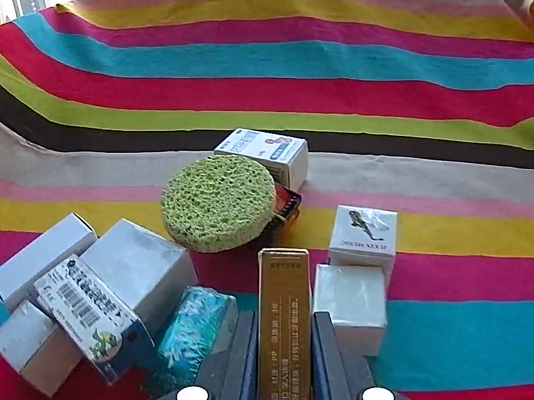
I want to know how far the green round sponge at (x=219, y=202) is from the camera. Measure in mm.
246
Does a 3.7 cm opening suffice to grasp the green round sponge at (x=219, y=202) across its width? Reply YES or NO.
NO
